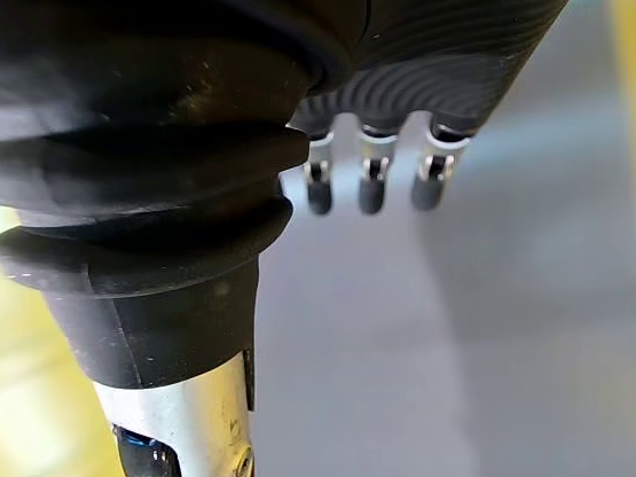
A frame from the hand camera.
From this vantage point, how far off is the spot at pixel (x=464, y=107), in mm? 95 mm.
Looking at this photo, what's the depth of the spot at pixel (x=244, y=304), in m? 0.07 m.
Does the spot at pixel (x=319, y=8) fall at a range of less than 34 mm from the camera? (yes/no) No.
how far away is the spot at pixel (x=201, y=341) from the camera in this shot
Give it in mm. 69 mm.
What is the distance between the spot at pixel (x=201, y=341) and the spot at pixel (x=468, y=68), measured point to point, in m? 0.08 m.
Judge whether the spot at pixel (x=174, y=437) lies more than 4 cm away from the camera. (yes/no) Yes.
